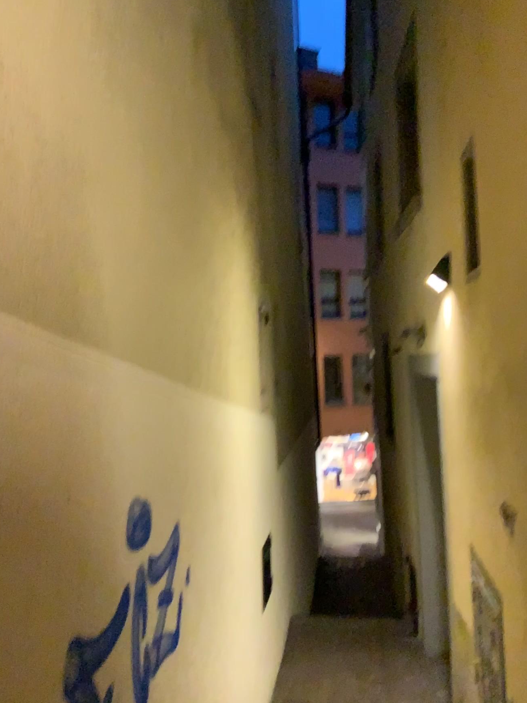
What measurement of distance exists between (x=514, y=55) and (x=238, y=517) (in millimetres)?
2918

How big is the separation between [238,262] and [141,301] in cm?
194

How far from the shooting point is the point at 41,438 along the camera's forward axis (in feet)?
4.79

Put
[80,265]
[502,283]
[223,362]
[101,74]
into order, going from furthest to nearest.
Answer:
1. [223,362]
2. [502,283]
3. [101,74]
4. [80,265]

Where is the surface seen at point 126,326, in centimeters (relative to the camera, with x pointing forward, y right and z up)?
(206, -43, 8)

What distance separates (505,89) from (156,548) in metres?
2.12

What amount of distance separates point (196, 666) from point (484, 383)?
189 cm

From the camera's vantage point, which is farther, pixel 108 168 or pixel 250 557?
pixel 250 557

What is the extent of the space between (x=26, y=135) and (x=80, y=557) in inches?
40.7

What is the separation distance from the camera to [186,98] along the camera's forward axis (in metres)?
2.99

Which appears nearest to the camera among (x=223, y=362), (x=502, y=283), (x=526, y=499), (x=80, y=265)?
(x=80, y=265)

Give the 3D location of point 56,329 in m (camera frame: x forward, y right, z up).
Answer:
(1.57, -0.50, 0.05)

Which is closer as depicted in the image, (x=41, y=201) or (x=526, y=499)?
(x=41, y=201)

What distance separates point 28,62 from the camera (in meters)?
1.49

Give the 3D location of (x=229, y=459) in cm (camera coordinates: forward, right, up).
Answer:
(374, -20, -62)

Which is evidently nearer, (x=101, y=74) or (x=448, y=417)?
(x=101, y=74)

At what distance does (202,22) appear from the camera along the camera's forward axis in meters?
3.35

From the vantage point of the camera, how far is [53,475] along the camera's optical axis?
4.96 ft

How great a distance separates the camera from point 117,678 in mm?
1915

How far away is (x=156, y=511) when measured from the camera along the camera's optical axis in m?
2.36

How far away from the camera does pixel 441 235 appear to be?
4384mm

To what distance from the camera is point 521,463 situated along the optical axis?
236 centimetres

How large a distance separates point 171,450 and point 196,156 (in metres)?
1.43
